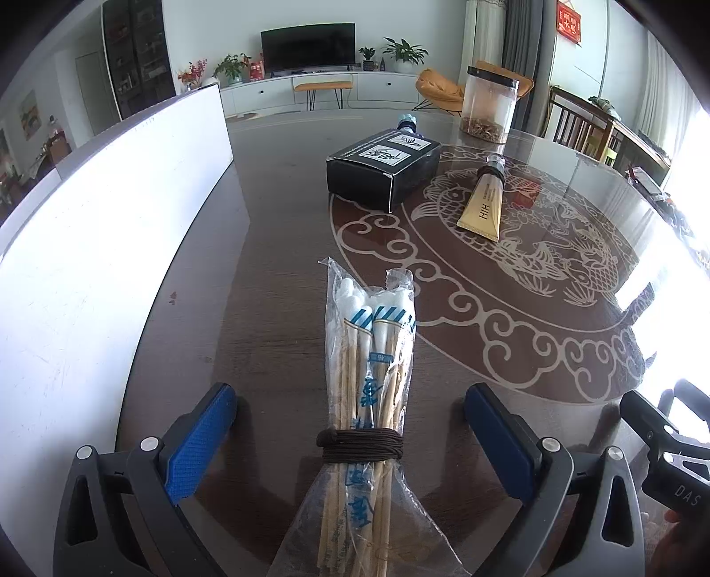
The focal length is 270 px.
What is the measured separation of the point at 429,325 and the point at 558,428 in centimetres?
9.3

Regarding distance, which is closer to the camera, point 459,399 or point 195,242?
point 459,399

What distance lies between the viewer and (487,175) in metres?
0.21

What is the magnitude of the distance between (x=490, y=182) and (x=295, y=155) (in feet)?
0.68

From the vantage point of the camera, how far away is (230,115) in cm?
206.4

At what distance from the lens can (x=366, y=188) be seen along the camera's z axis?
188mm

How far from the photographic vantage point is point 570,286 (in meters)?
0.16

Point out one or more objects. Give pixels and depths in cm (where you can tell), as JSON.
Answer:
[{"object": "white board", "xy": [102, 249]}, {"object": "dark elastic band", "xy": [360, 445]}, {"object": "black box", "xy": [384, 166], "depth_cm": 17.5}, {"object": "clear jar", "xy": [488, 104]}, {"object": "gold tube", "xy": [483, 207], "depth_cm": 19.0}, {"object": "worktop", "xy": [275, 283], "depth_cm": 15.6}]

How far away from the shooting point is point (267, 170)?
0.25 m

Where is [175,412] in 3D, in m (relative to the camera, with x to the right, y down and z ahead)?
(-0.086, 0.052, 0.110)

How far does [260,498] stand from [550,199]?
36.8cm

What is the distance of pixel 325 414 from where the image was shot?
113 mm

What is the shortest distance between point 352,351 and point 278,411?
1.93 inches

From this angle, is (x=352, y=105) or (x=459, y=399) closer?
(x=459, y=399)

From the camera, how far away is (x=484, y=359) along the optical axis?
0.13 metres

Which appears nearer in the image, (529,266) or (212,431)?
(212,431)

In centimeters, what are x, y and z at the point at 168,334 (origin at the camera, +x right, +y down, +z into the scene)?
(-10.5, 1.5, 13.6)

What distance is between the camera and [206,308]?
0.15 meters
